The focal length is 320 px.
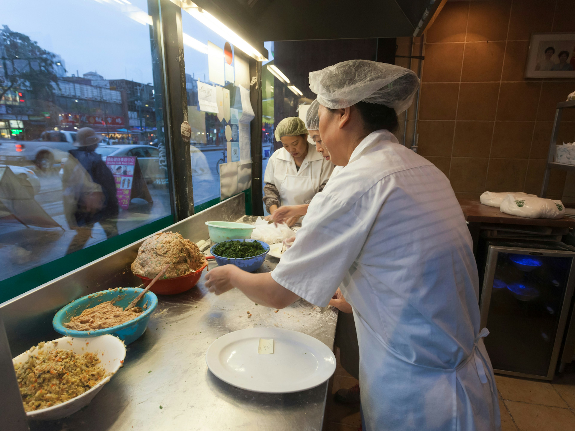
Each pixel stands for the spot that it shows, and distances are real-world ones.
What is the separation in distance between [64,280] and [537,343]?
315cm

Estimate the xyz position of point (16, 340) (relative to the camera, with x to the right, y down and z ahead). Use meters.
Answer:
(-0.84, 0.39, 1.00)

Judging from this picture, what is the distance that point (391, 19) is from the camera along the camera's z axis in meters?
1.73

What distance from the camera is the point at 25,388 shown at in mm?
794

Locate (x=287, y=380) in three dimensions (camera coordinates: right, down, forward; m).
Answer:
(0.00, 0.49, 0.96)

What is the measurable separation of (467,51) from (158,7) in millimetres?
3159

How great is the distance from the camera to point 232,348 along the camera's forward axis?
3.58 feet

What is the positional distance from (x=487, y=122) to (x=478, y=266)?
6.05 ft

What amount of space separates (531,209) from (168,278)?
2.49m

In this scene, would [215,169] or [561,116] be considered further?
[561,116]

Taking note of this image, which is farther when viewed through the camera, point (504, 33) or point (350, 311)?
point (504, 33)

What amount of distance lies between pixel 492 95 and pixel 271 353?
3727 millimetres

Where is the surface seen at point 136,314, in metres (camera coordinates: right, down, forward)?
(-0.54, 0.35, 1.15)

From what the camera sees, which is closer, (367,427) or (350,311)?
(367,427)

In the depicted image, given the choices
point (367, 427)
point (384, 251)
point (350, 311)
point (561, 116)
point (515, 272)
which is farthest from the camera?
point (561, 116)

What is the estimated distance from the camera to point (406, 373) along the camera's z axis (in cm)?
99

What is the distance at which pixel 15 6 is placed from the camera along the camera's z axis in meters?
1.05

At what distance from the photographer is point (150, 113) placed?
1.79 meters

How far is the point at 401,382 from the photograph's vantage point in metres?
1.00

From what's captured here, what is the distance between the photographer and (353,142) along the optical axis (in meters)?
1.15

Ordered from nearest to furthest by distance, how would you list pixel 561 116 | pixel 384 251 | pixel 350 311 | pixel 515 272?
pixel 384 251, pixel 350 311, pixel 515 272, pixel 561 116

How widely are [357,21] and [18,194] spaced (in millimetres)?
1764

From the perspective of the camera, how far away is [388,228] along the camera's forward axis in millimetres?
917
